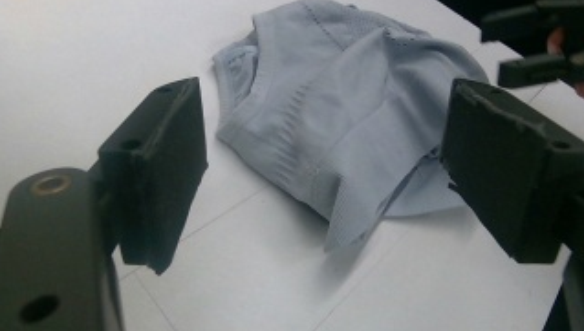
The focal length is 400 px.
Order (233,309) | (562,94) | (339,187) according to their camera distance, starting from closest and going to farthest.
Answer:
(233,309) < (339,187) < (562,94)

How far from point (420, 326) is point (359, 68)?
0.197 meters

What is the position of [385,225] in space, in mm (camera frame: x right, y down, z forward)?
(70, 45, 300)

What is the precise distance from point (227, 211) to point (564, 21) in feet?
0.950

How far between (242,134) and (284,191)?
0.178 feet

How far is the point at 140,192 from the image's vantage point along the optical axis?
77 mm

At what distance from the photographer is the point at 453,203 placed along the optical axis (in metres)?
0.322

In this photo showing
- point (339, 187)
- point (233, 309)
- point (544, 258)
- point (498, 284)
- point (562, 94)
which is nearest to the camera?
point (544, 258)

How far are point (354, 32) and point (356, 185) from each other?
17.0cm

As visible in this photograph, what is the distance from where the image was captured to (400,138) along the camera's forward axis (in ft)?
1.040

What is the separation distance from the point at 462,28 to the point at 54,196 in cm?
58.3

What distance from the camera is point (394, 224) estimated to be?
30.3 cm

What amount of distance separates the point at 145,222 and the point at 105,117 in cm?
24.2

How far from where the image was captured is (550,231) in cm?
7.9

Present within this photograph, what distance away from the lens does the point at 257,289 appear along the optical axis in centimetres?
24.4

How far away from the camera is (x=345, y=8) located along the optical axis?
0.363 m

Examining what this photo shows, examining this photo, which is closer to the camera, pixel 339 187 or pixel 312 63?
pixel 339 187

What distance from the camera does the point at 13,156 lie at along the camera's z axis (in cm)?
25.4

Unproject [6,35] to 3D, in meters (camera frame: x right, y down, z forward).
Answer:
(-0.229, -0.104, 0.314)

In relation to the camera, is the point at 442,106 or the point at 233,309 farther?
the point at 442,106

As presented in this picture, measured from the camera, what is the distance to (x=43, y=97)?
287 mm

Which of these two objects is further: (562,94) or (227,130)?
(562,94)

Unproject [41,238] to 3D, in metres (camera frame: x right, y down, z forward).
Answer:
(-0.037, 0.011, 0.060)
